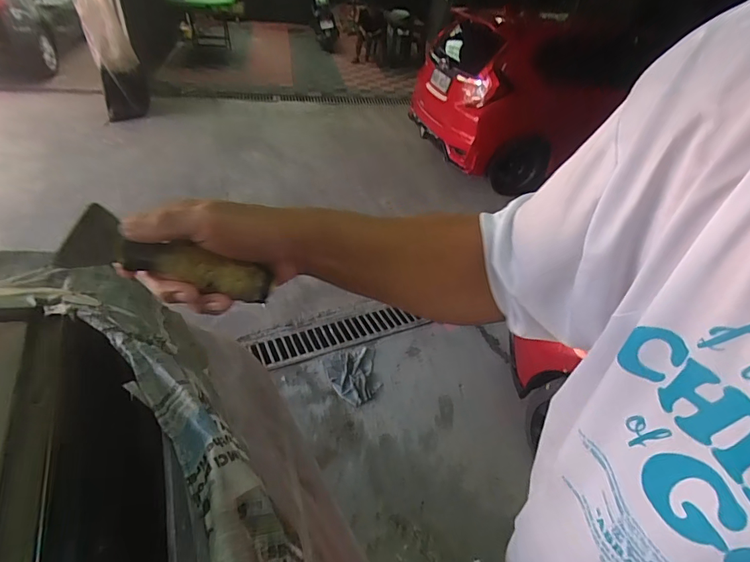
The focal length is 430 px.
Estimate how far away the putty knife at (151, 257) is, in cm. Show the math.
Edges: (64, 238), (273, 277)
True span across the line of sight ≈ 15.5 cm
Span in pixels = √((273 - 64)² + (277 - 238)²) = 213 px
Depth = focal length · true span / span in pixels = 430 · 15.5 / 213 = 31.3 cm
